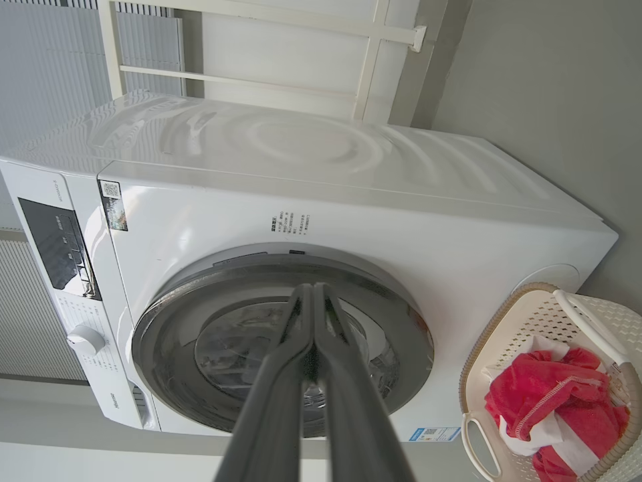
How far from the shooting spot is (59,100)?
45.30 inches

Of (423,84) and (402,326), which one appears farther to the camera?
(423,84)

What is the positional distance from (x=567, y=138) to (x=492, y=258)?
317 mm

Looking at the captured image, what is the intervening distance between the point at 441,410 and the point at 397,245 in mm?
426

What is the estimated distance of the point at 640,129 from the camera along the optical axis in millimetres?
485

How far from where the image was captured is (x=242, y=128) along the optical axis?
0.63 meters

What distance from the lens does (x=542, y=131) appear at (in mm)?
680

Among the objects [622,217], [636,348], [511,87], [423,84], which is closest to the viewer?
[636,348]

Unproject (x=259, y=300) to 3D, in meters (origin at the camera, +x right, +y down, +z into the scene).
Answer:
(-0.091, 0.088, 0.468)

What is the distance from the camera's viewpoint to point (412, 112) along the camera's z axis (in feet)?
3.85

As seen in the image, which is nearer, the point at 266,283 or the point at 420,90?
the point at 266,283

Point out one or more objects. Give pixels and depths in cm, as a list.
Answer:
- white washing machine (344, 201): 43.1 cm

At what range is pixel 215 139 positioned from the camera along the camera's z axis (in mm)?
553

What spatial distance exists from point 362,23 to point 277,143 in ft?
2.89

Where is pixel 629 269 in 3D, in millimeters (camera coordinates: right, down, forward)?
(442, 40, 476)

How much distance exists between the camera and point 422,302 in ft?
1.68

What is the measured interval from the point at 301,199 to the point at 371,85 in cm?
106.8

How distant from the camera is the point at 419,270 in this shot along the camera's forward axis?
0.48 m
